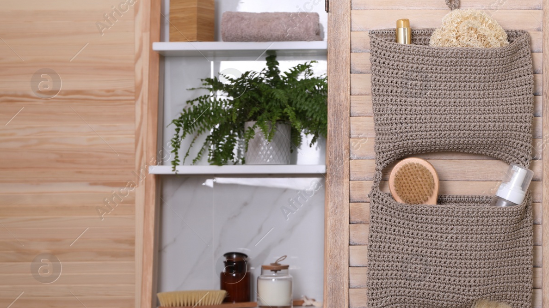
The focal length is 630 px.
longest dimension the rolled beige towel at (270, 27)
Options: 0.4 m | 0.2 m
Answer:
0.2 m
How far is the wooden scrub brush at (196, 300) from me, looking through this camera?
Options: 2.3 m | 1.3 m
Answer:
1.3 m
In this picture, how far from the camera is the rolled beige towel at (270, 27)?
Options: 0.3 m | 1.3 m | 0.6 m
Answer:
1.3 m
